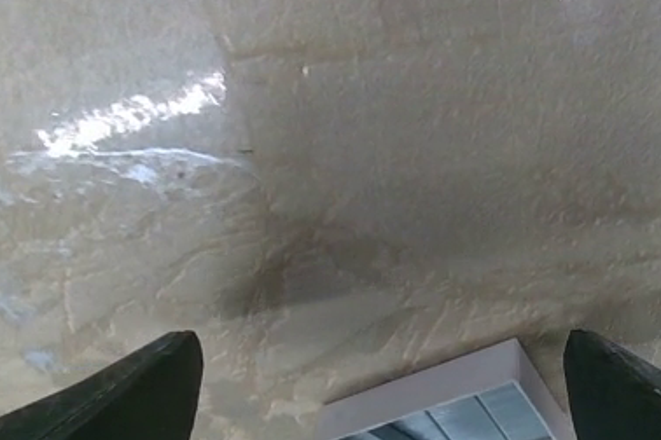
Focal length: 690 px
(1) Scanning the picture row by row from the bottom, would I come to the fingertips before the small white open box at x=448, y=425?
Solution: no
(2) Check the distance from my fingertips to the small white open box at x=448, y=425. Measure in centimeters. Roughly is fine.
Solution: 3
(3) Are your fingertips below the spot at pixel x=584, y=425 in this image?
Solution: no
